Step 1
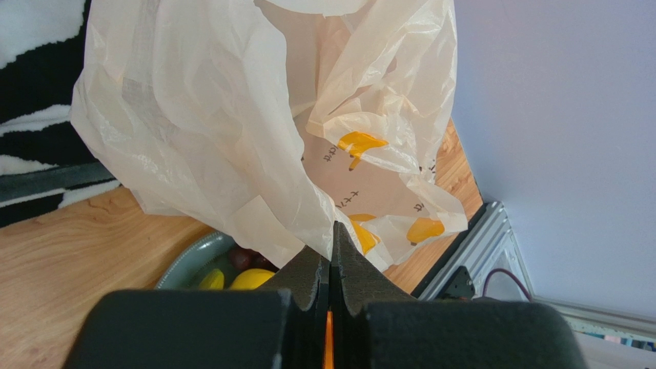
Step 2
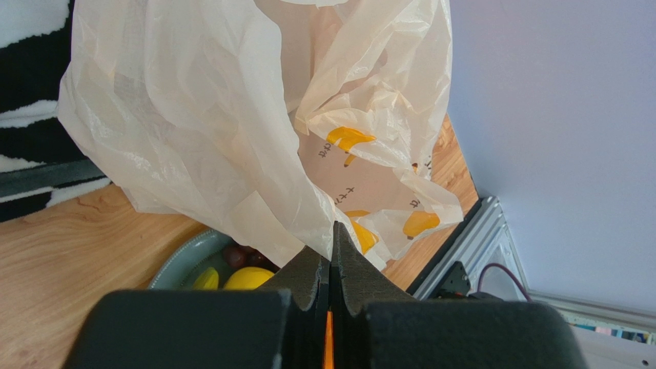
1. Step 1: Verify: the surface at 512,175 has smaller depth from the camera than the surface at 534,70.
Nope.
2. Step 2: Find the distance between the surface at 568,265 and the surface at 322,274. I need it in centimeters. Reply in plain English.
~85.3 cm
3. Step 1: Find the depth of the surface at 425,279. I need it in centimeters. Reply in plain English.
Close to 60.9 cm.
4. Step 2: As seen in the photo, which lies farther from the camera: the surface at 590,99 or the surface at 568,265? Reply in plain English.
My answer is the surface at 568,265.
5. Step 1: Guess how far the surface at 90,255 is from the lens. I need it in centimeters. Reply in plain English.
Somewhere near 30.8 cm.
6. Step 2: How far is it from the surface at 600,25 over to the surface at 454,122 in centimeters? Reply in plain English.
Roughly 29.2 cm.
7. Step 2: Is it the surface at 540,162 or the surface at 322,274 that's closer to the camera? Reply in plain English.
The surface at 322,274 is nearer.
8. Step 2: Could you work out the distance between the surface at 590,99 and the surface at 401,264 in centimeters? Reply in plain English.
They're about 41.2 cm apart.
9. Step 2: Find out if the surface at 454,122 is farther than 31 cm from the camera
Yep.
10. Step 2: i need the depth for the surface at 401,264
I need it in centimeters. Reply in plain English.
It's roughly 56.2 cm from the lens.
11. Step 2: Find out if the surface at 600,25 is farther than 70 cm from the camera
Nope.
